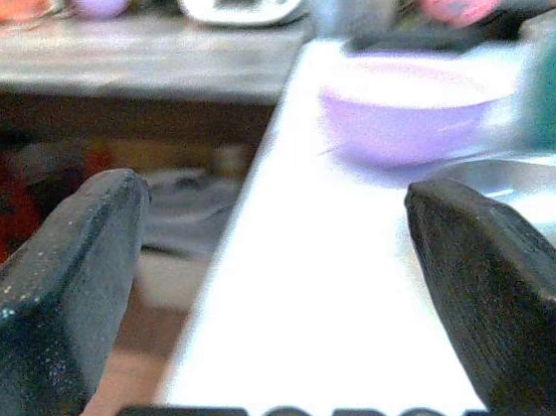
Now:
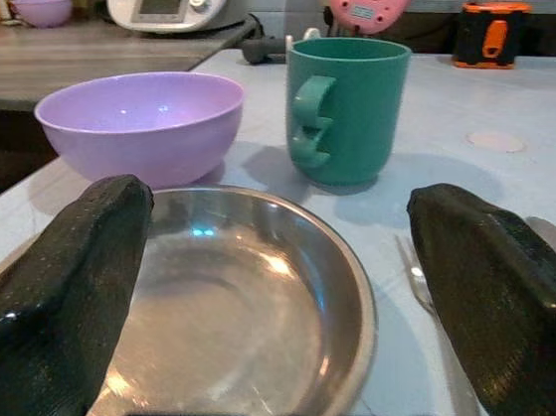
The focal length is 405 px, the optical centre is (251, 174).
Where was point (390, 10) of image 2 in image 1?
[483, 5]
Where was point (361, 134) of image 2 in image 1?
out of view
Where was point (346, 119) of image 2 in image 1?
out of view
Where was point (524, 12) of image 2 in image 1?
out of view
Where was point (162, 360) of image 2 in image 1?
hidden
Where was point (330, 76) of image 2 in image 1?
out of view
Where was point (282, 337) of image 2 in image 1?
out of view
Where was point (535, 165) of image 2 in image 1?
out of view
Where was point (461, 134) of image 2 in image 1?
out of view
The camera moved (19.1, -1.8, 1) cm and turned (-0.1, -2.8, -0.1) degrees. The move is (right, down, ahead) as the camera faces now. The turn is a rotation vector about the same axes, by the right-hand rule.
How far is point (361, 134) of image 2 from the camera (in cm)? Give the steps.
Same point in image 1: out of view, so can't triangulate
Depth by eye: about 25.6 cm
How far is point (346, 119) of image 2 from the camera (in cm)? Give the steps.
Same point in image 1: out of view, so can't triangulate
Depth by eye: about 24.8 cm
